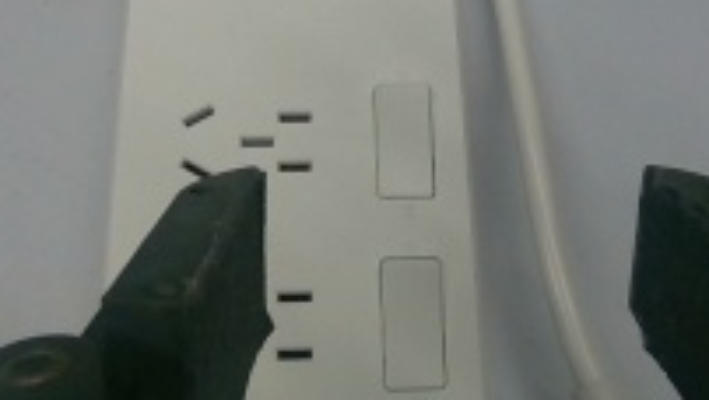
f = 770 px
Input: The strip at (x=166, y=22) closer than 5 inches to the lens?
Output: no
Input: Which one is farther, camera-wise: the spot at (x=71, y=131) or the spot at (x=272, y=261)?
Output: the spot at (x=71, y=131)
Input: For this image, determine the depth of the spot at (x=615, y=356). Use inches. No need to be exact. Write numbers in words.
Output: eight inches
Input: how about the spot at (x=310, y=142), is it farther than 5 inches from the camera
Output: yes
